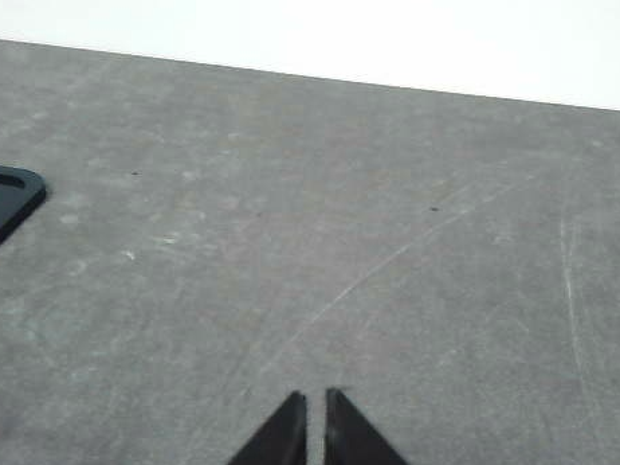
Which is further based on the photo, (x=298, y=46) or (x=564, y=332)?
(x=298, y=46)

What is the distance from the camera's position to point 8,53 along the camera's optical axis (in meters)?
0.671

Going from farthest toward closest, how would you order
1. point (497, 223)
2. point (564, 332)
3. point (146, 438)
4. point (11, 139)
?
point (11, 139), point (497, 223), point (564, 332), point (146, 438)

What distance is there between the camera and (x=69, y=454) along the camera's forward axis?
0.244 meters

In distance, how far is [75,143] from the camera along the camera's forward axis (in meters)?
0.493

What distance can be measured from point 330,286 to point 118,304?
0.120m

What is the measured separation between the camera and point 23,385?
27.3cm

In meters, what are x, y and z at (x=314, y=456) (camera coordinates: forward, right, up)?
(0.253, 0.002, -0.095)

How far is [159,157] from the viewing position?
0.485 m

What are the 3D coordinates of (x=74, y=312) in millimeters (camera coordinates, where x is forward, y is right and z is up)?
(318, -123, -42)

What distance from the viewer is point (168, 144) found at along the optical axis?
1.672ft

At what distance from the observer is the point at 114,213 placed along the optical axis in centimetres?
40.7

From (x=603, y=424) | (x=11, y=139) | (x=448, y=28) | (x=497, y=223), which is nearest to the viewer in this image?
(x=603, y=424)

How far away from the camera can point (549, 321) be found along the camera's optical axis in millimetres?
349

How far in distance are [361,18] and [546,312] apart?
418 mm

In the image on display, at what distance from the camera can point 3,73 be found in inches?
24.31

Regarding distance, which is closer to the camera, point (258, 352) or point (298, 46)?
point (258, 352)

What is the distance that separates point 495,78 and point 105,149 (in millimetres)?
428

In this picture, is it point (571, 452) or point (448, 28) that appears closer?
point (571, 452)

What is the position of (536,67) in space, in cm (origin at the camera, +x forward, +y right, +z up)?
(67.1, 24.6, 17.8)

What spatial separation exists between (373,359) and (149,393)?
0.112 meters

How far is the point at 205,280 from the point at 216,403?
0.313 feet

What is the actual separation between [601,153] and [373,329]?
0.378 m
